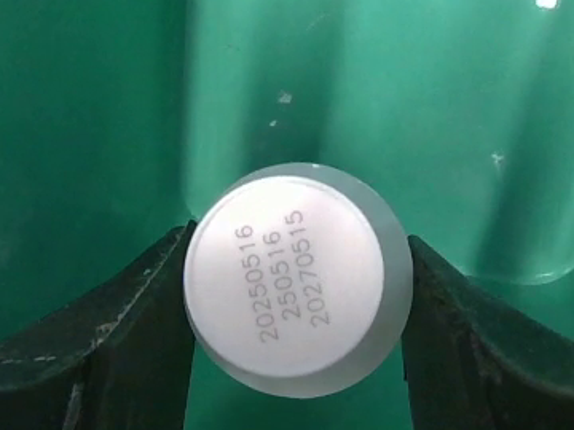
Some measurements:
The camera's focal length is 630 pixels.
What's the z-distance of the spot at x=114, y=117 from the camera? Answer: 15 cm.
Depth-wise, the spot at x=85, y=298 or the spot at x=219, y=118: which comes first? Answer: The spot at x=85, y=298.
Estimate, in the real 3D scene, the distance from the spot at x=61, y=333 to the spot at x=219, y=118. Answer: 13 cm.
